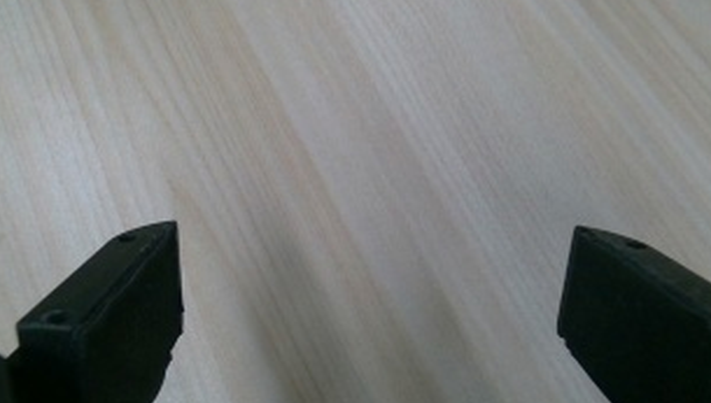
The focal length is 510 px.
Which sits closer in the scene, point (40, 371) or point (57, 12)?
point (40, 371)

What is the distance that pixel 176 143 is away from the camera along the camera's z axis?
0.486 ft

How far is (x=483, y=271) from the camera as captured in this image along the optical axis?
0.467 ft

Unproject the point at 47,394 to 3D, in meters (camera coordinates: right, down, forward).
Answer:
(-0.039, 0.024, 0.061)

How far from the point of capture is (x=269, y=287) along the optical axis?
0.458 ft

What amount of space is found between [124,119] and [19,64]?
41 mm

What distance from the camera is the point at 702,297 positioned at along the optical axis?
72 mm

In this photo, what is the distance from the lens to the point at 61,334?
0.059 meters

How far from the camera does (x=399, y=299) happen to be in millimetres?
140

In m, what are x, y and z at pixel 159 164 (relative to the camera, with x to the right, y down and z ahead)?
(-0.058, -0.011, 0.146)

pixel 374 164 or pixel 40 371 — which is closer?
pixel 40 371

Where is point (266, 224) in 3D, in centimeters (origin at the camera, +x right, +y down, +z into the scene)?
(-2.6, 0.7, 14.4)

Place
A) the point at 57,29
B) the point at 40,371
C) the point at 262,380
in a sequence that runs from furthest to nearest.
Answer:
the point at 57,29 → the point at 262,380 → the point at 40,371

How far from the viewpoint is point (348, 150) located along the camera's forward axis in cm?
14.9

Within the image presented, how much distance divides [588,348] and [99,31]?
160 mm

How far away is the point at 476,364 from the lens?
0.137 metres

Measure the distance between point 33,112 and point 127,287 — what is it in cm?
10.9

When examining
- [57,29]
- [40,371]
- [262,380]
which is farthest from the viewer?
[57,29]

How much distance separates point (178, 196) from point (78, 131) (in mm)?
38

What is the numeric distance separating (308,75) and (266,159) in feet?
0.096

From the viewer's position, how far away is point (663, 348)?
2.91 inches

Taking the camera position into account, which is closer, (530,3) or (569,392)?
(569,392)
